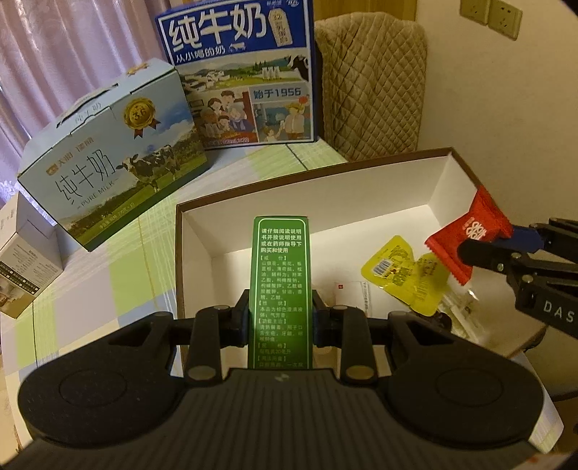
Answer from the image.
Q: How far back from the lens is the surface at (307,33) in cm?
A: 30.4
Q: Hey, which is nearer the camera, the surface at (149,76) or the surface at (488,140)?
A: surface at (149,76)
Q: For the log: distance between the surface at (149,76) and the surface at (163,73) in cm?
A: 2.3
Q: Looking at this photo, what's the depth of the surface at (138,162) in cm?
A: 35.7
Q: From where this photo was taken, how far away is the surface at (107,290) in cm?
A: 34.8
